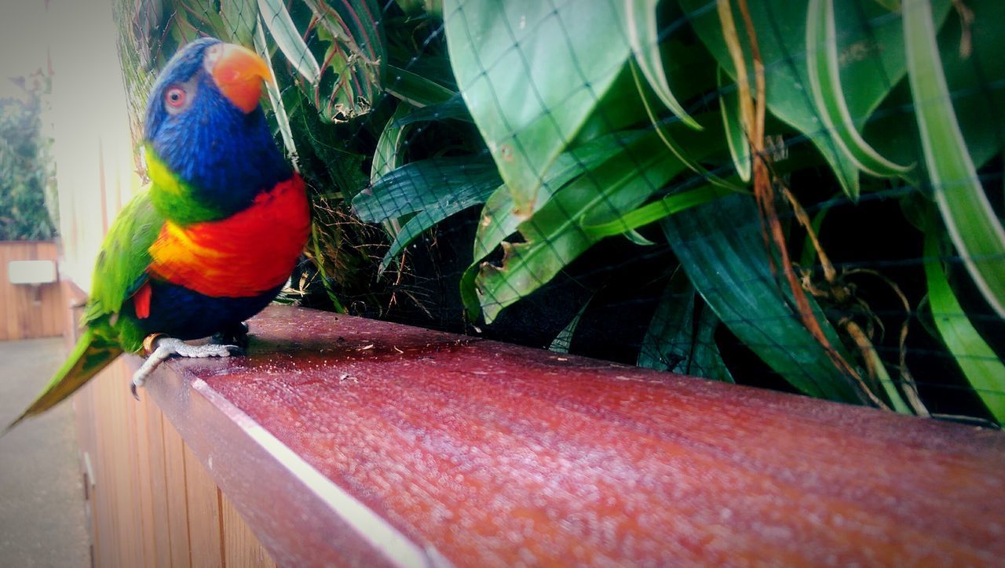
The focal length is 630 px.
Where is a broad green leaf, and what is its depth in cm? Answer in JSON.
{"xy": [564, 225], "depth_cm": 25.7}
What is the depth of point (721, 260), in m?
0.249
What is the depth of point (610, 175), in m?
0.246
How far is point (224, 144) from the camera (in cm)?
29.0
